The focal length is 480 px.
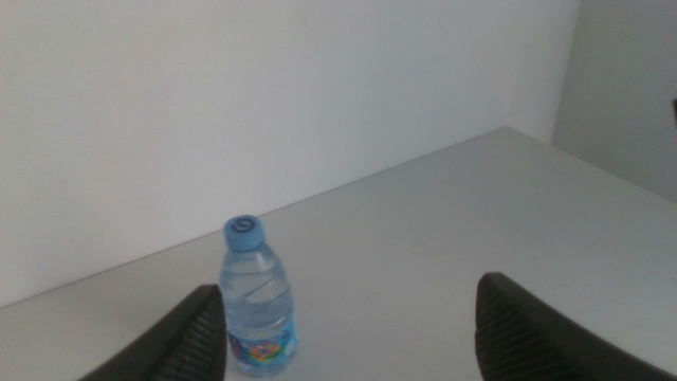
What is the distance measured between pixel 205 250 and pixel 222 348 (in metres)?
0.53

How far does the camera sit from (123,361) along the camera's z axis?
0.267ft

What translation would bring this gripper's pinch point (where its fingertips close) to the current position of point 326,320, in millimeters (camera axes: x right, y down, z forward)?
(-22, 109, 396)

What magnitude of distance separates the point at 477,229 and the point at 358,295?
20.0cm

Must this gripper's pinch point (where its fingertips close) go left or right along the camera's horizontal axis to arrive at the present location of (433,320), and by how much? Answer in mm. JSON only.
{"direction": "right", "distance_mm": 91}

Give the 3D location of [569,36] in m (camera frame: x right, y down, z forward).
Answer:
(0.399, -0.276, 0.851)

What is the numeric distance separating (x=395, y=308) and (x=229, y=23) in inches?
14.19

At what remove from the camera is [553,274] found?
1.843 ft

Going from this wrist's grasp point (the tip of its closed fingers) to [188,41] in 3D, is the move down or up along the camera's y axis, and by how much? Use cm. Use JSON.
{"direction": "up", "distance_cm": 18.9}

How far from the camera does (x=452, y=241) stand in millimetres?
617

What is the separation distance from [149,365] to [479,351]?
0.248 feet

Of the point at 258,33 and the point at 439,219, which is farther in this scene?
the point at 439,219

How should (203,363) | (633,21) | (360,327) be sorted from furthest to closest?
(633,21), (360,327), (203,363)

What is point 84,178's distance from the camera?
0.53 meters

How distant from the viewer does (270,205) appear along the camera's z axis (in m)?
0.68

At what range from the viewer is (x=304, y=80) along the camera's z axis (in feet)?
1.99

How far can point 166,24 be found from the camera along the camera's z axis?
0.49 metres

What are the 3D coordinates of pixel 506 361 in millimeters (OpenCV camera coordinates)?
(34, 35, 101)

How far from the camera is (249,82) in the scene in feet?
1.87

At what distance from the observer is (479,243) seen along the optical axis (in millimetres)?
613

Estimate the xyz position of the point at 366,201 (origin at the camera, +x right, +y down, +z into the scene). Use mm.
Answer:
(34, 13, 700)

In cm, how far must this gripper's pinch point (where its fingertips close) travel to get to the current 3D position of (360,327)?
40.3

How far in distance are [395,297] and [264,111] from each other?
0.28 metres

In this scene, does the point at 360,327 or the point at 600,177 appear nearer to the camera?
the point at 360,327

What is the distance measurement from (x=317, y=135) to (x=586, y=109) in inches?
22.87

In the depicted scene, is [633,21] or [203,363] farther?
[633,21]

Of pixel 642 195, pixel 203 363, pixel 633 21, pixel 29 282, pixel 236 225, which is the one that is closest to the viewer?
pixel 203 363
